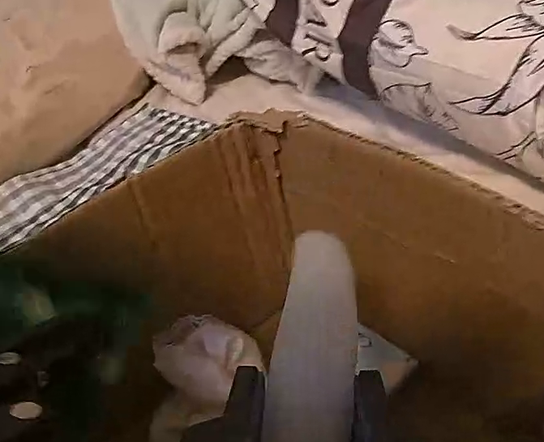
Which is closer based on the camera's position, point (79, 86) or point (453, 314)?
point (453, 314)

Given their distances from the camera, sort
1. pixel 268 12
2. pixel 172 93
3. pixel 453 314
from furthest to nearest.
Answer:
pixel 172 93 > pixel 268 12 > pixel 453 314

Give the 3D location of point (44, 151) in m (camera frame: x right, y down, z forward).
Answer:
(-0.265, -0.083, 0.537)

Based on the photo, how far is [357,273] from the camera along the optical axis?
0.928 feet

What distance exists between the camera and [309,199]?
28.2 centimetres

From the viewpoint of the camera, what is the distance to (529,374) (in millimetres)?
204

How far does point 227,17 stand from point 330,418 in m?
0.582

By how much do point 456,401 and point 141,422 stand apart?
0.193 m

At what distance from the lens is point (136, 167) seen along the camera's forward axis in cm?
52.5

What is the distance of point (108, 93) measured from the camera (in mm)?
612

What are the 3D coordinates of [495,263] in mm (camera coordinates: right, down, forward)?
(93, 17, 193)

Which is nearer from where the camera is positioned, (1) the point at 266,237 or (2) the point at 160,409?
(2) the point at 160,409

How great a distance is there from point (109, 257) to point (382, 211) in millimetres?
138

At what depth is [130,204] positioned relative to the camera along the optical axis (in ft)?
0.796

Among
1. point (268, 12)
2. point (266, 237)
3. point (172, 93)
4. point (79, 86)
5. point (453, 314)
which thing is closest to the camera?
point (453, 314)

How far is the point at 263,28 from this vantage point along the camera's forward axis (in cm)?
57.6

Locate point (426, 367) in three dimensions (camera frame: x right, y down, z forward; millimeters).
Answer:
(89, 85, 272)

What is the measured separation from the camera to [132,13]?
2.018ft

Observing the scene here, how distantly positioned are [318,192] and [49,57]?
0.493 meters

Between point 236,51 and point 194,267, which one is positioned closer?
point 194,267

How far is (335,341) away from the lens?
4.91 inches

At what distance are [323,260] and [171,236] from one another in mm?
140

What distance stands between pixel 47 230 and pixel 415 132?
0.403m
